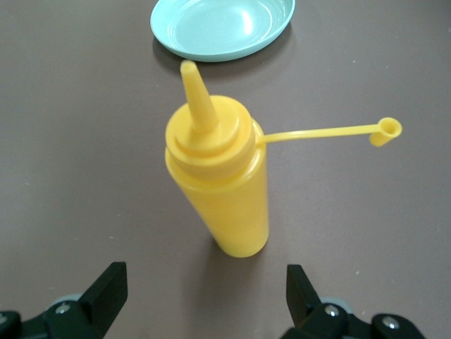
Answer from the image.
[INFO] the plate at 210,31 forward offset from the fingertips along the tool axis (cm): 24
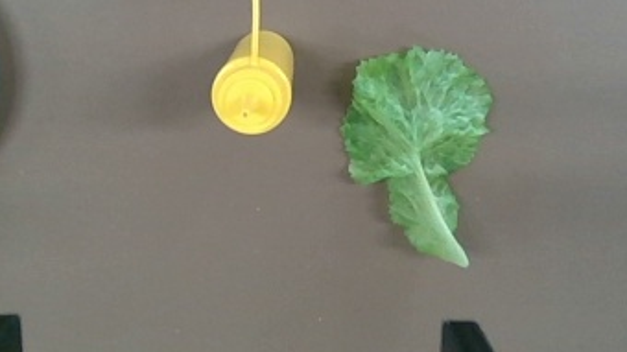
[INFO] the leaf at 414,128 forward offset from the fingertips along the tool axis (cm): 38
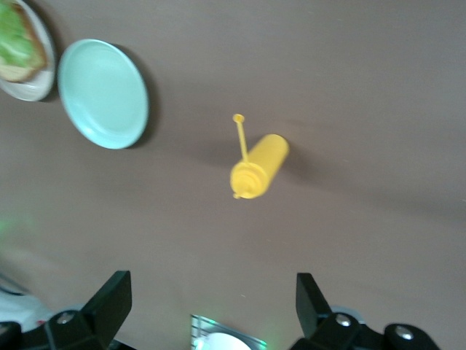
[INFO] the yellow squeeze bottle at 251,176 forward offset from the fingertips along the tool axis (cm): 18
